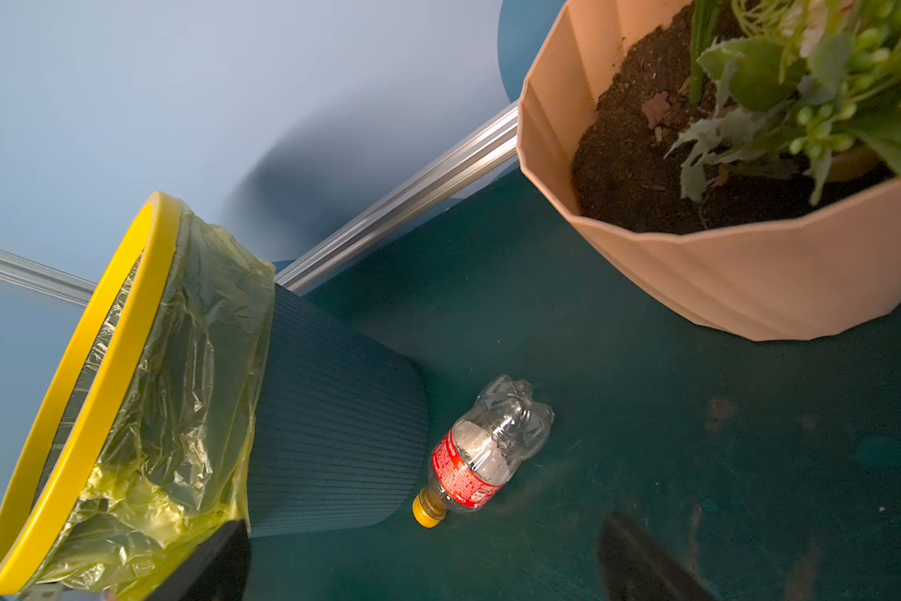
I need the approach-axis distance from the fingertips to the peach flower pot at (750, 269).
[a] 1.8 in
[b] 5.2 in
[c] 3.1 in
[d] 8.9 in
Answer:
c
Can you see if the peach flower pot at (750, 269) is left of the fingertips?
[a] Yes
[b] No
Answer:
b
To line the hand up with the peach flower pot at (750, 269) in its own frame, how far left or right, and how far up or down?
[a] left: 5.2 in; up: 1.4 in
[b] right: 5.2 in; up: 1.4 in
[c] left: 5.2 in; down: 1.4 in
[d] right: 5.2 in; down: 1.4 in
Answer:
b
